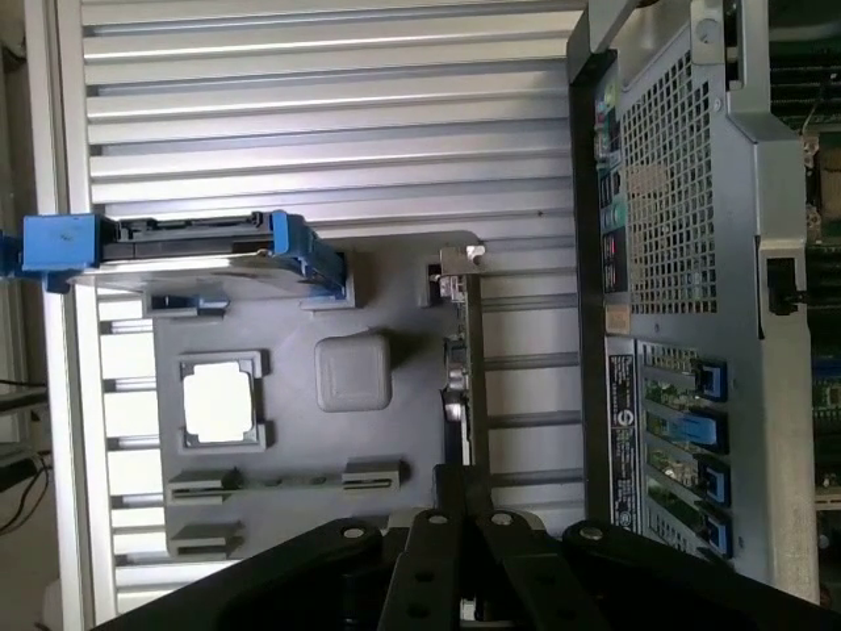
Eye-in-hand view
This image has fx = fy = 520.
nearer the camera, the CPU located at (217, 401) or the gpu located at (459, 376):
gpu
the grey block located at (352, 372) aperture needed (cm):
2.9
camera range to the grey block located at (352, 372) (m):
0.202
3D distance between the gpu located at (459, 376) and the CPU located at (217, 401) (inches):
6.3
